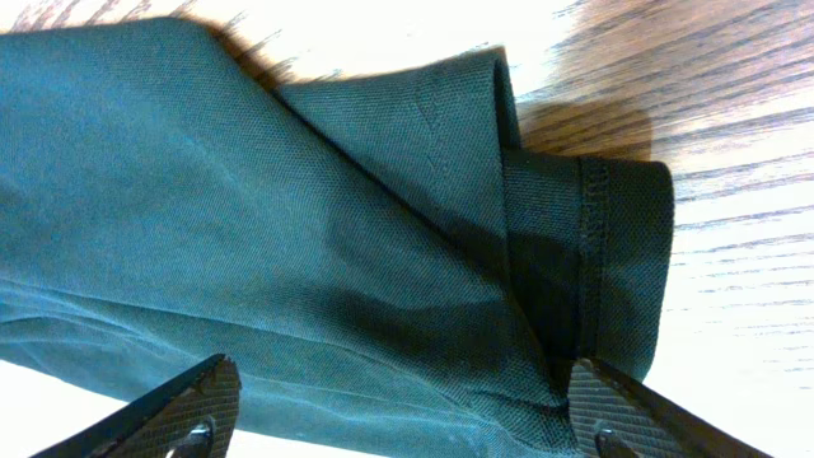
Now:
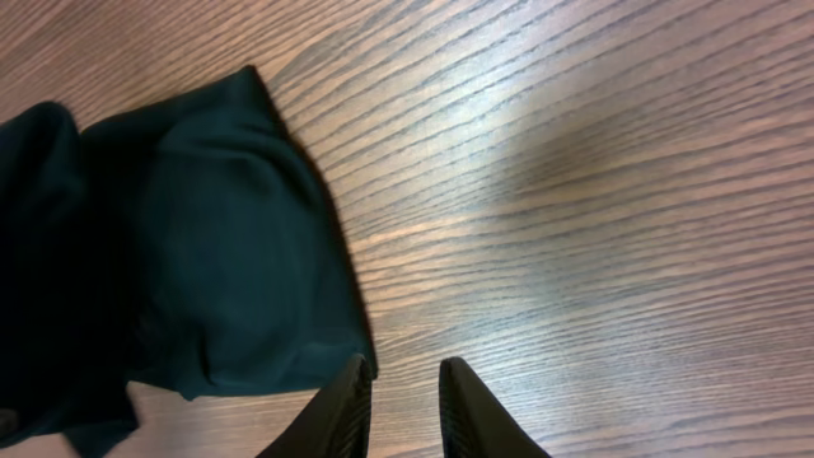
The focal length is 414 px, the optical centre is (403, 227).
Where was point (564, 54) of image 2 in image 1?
out of view
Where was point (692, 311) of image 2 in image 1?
out of view
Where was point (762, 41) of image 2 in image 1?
out of view
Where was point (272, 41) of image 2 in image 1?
out of view
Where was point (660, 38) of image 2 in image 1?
out of view
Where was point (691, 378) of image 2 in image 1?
out of view
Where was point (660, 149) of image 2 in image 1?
out of view
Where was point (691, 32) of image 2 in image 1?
out of view
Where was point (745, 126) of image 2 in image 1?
out of view
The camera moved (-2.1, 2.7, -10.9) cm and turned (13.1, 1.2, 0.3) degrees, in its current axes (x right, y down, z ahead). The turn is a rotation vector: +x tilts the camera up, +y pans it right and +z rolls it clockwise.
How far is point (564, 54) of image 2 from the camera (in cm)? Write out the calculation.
In image 1: out of view, so can't triangulate
Depth by eye ~ 20.5 cm
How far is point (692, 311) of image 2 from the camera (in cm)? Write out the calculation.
In image 1: out of view, so can't triangulate
Depth by eye ~ 22.7 cm
